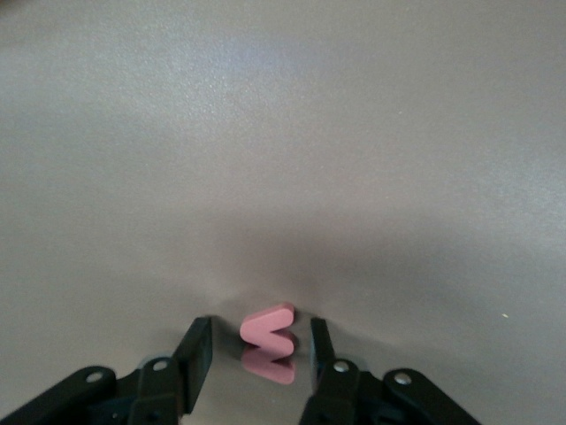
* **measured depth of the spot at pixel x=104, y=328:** 164 mm
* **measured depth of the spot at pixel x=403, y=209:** 150 mm
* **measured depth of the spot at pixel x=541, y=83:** 141 mm
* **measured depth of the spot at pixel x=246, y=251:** 155 mm
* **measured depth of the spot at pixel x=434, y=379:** 158 mm
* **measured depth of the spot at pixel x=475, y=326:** 154 mm
